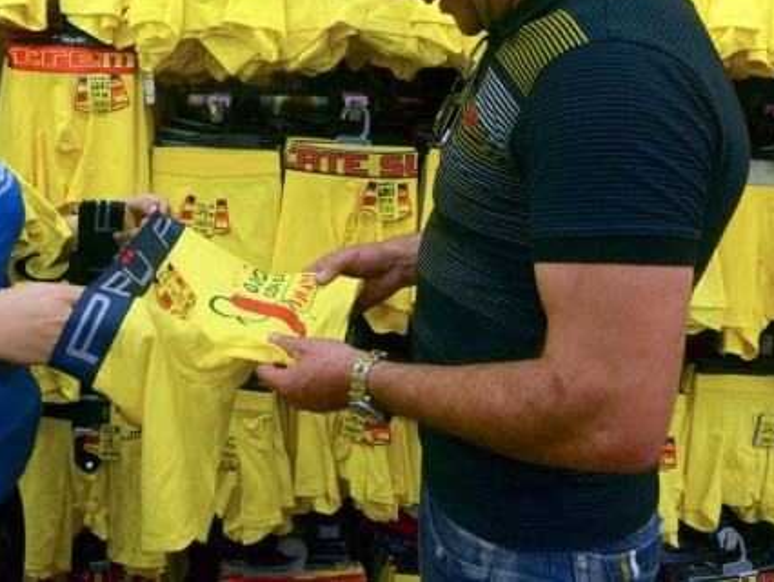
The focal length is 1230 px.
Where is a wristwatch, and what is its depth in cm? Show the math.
Pixel: (364, 393)
Edges: (364, 355), (371, 421)
Size in the image = √((371 - 364)² + (421 - 355)²) = 66 px
Physical size ≈ 6.5 cm
Distance from the camera = focal length · physical size / size in the image = 1230 · 6.5 / 66 = 121.1 cm
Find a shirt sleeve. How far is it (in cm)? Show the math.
Pixel: (616, 157)
Edges: (615, 262), (620, 40)
Size in the image = √((620 - 615)² + (262 - 40)²) = 222 px
Physical size ≈ 18.1 cm
Distance from the camera = focal length · physical size / size in the image = 1230 · 18.1 / 222 = 100.3 cm
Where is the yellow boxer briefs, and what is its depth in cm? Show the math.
Pixel: (186, 357)
Edges: (142, 546), (218, 248)
Size in the image = √((218 - 142)² + (546 - 248)²) = 308 px
Physical size ≈ 31.9 cm
Distance from the camera = focal length · physical size / size in the image = 1230 · 31.9 / 308 = 127.4 cm
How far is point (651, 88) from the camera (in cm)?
100.8
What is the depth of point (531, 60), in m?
1.074
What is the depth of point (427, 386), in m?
1.169
